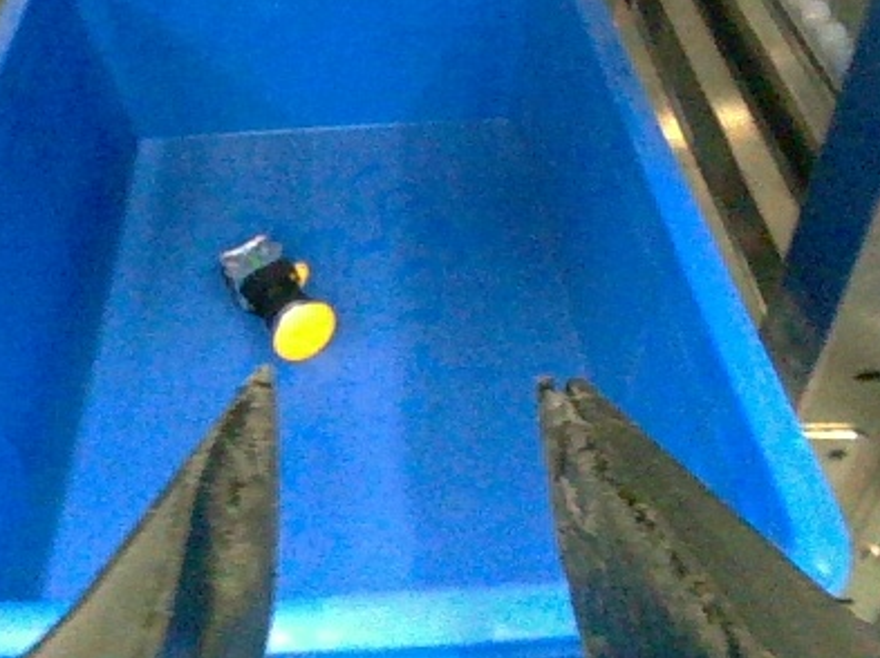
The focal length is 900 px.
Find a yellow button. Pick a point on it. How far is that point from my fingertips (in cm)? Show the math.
Where the fingertips would meet: at (404, 408), depth ≈ 10.0 cm
Yellow button: at (305, 325), depth ≈ 52.3 cm
Forward = object depth - fingertip depth = 52.3 - 10.0 = 42.3 cm
Right of the fingertips ≈ -2.5 cm
Down from the fingertips ≈ 4.6 cm
Straight-line distance = √(forward² + right² + down²) = √(42.3² + (-2.5)² + 4.6²) = 42.6 cm
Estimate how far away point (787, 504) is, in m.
0.26
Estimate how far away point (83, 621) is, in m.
0.07
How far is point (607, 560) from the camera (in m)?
0.08
